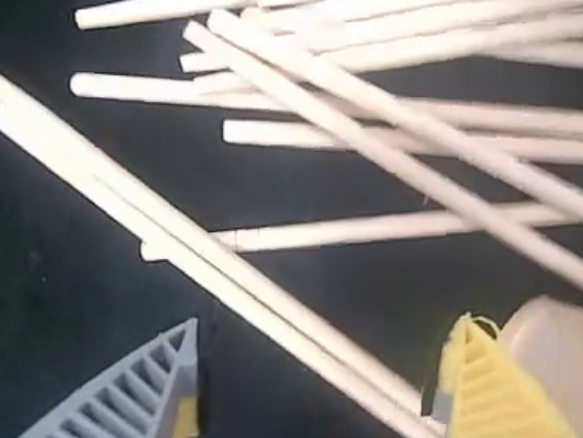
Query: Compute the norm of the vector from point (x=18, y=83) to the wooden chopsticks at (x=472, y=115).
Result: 11.5 centimetres.
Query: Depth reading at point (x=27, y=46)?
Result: 18.0 centimetres.
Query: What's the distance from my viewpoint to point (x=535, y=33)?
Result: 18.0 centimetres.
